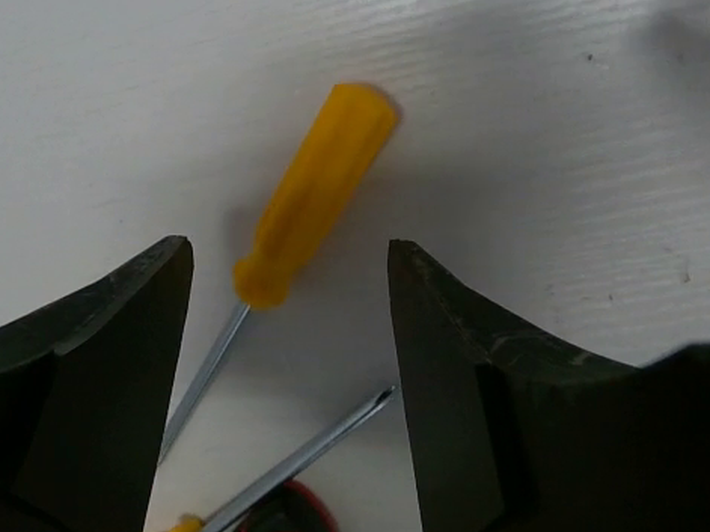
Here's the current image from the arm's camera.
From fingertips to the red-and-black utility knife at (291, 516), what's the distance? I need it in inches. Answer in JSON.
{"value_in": 4.0}

